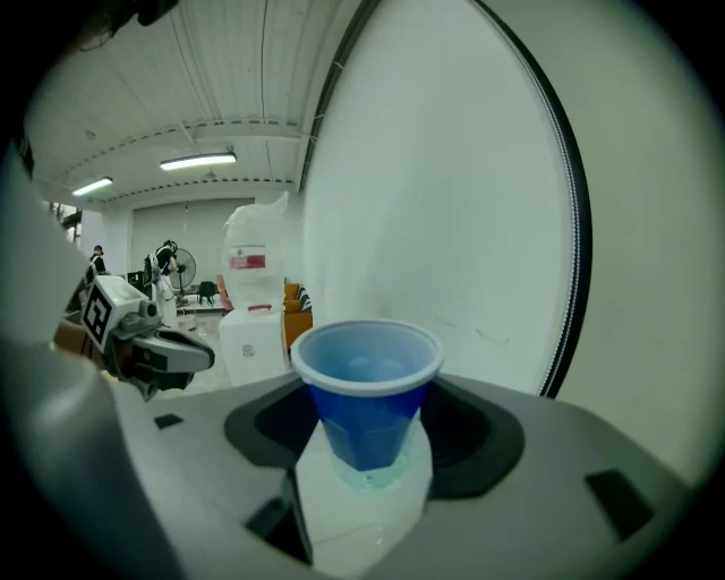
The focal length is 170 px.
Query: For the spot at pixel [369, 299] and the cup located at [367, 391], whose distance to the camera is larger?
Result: spot at pixel [369, 299]
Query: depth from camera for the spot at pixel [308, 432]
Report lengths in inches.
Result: 3
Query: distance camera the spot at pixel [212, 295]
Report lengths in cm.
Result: 307
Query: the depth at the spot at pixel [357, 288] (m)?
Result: 0.55
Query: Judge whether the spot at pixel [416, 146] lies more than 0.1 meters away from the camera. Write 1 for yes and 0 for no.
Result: 1
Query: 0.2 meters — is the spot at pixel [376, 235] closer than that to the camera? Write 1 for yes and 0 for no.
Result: 0
